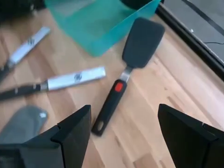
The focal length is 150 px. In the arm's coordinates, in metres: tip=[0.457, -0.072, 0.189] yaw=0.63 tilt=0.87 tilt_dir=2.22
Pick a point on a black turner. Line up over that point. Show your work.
Black turner: pixel (127, 70)
Where the gripper would land: (122, 145)
Error right in the image ≈ 0.016 m
Error up in the image ≈ 0.161 m
Image right, in the arm's axes = (cos(yaw), sin(yaw)) = (cos(0.63), sin(0.63)) = (0.808, 0.589)
Image up, in the arm's axes = (-sin(yaw), cos(yaw)) = (-0.589, 0.808)
Move = error right × image right + error up × image up = 0.016 × (0.808, 0.589) + 0.161 × (-0.589, 0.808) = (-0.082, 0.140) m
New position = tip + move = (0.457, -0.072) + (-0.082, 0.140) = (0.375, 0.068) m
Length of the move = √((-0.082)² + 0.140²) = 0.162 m
Lined up before moving (within 0.02 m)? 0.162 ≥ 0.02, so no
